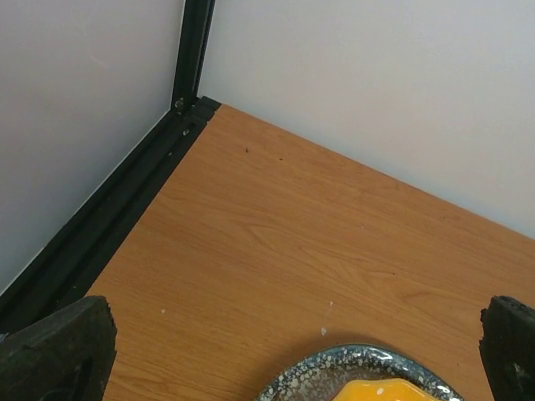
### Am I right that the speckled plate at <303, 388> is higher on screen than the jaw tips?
No.

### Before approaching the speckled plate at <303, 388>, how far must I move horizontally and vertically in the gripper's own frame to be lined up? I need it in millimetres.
It's 6 millimetres right and 241 millimetres down in the gripper's frame.

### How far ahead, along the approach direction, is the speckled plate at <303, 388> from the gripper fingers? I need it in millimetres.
That'd be 162 millimetres.

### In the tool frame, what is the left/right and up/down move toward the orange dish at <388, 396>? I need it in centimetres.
The alignment correction needed for the orange dish at <388, 396> in the gripper's own frame is 8 centimetres right and 24 centimetres down.

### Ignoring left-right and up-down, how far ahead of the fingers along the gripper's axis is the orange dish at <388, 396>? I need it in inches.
It's 6 inches.

